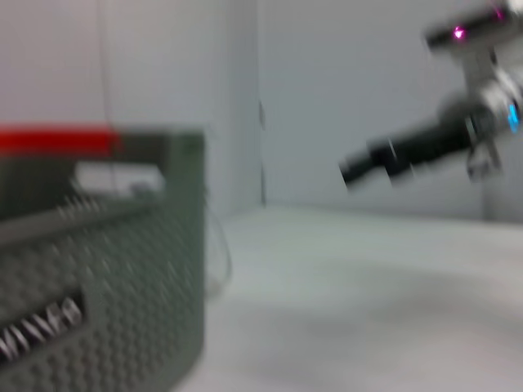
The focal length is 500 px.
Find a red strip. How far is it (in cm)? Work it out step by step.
Location: (96, 140)
Endpoints: (59, 155), (60, 125)
Span in the image = √((60 - 59)² + (155 - 125)²) = 30 px
Real span ≈ 2.8 cm
Distance from the camera = focal length × real span / span in the image = 500 × 2.8 / 30 = 46.7 cm
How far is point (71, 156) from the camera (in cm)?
47.4
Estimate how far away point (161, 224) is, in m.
0.324
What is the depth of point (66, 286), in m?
0.258
